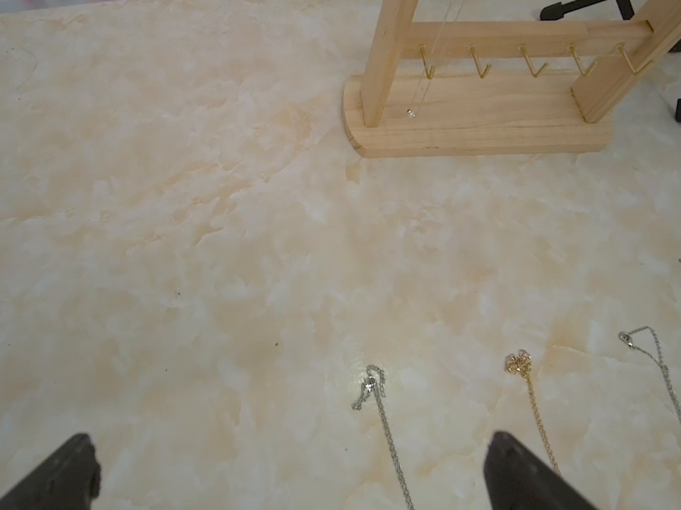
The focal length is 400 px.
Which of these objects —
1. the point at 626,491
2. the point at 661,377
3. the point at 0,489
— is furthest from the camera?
the point at 661,377

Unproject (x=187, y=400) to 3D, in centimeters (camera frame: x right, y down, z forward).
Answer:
(-10.5, 9.3, 26.8)

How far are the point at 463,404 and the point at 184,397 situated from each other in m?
0.19

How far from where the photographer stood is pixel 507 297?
1.086 ft

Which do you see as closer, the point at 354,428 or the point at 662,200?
the point at 354,428

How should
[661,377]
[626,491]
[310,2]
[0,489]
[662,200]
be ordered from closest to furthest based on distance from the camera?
1. [0,489]
2. [626,491]
3. [661,377]
4. [662,200]
5. [310,2]

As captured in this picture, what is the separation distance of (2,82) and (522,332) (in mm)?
507

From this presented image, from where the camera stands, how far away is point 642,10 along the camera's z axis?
13.09 inches

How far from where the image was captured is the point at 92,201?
0.31 m

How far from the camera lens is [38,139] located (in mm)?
324

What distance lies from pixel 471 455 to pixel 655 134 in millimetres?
345

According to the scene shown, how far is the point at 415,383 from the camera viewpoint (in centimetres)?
29.5

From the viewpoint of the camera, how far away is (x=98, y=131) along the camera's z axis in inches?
13.19

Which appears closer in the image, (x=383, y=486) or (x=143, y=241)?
(x=383, y=486)

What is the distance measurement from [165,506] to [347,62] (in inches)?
15.15

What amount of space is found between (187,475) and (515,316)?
0.26m

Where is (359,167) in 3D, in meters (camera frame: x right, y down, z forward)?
(0.015, -0.074, 0.358)

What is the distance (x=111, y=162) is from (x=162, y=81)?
0.10m

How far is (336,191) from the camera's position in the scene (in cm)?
34.5

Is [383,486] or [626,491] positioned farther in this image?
[626,491]

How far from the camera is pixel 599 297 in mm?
342

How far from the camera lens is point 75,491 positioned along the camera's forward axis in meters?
0.08

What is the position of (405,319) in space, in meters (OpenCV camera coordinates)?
(0.047, 0.045, 0.312)
